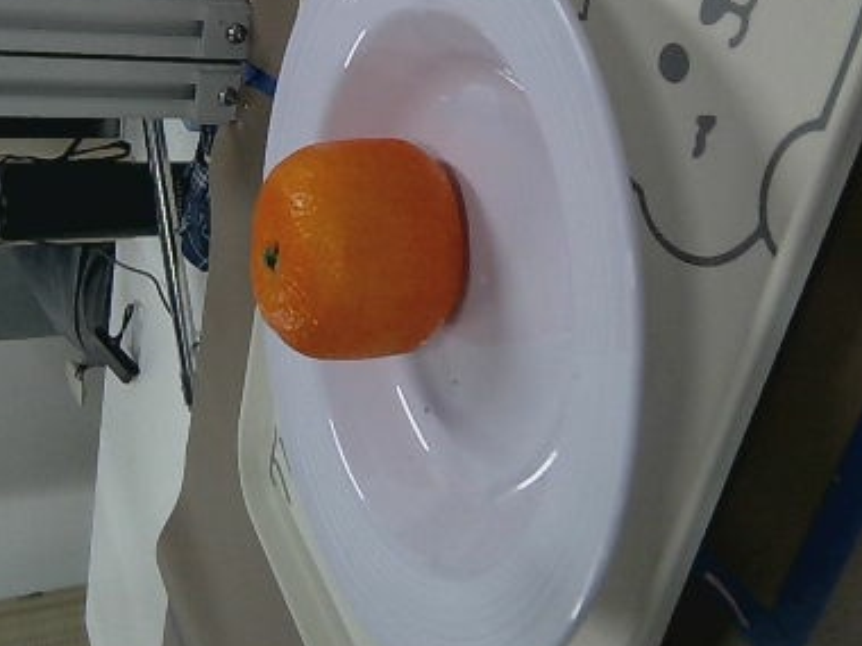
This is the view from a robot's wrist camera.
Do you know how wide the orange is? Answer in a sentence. It's about 6.4 cm across.
